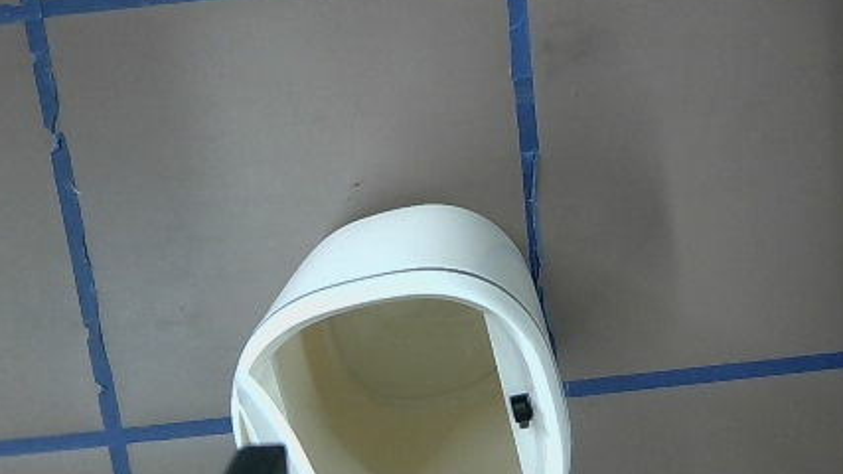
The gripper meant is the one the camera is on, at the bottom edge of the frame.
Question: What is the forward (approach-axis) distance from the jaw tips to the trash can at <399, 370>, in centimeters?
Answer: 32.2 cm forward.

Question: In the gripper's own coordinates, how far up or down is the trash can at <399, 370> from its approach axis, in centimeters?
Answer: The gripper should go 10.2 cm down.

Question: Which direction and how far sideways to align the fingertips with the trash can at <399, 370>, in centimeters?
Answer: Best guess: 6.4 cm left.

